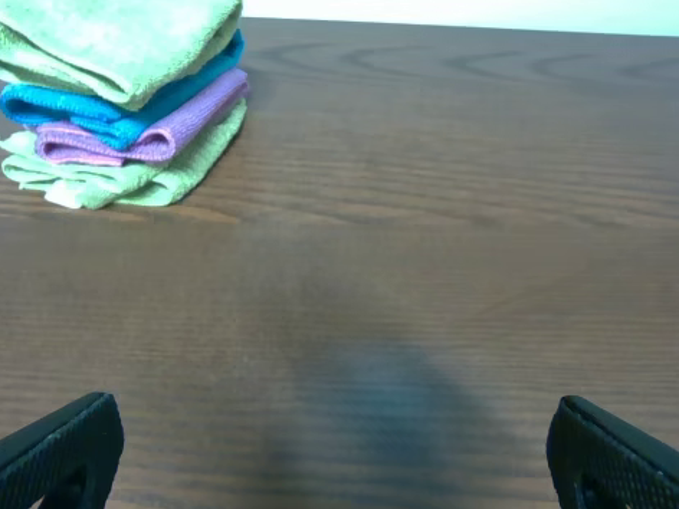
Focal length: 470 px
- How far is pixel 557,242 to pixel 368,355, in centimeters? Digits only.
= 16.3
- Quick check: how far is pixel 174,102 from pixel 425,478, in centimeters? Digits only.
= 26.4
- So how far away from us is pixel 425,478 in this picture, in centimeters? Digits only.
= 21.0
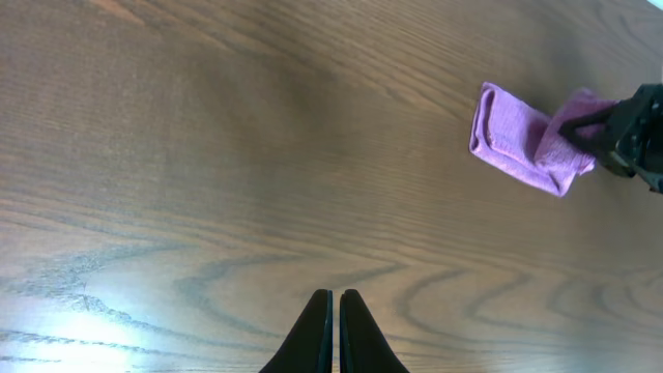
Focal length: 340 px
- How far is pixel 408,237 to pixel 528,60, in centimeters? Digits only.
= 32.5
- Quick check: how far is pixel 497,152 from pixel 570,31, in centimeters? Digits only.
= 27.9
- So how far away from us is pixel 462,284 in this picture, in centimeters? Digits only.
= 38.6
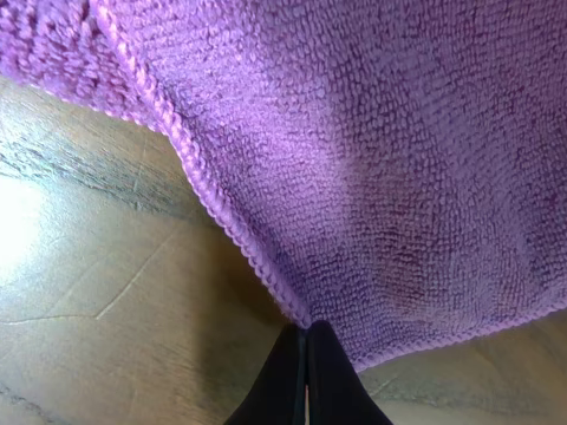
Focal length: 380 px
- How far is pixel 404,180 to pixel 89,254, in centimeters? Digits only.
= 7.5
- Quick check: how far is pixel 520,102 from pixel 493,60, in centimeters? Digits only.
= 1.3
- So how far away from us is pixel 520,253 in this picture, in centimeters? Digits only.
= 10.1
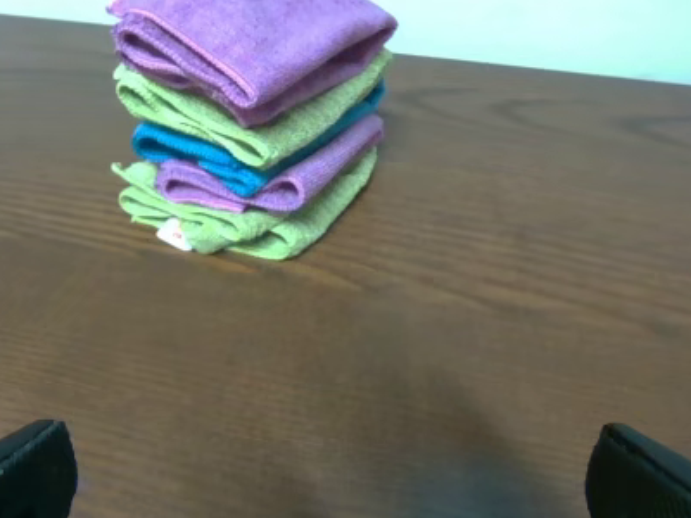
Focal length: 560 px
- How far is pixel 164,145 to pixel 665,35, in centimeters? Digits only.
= 50.9
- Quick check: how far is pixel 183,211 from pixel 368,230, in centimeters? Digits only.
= 11.8
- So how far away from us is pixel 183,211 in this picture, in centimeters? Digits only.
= 33.5
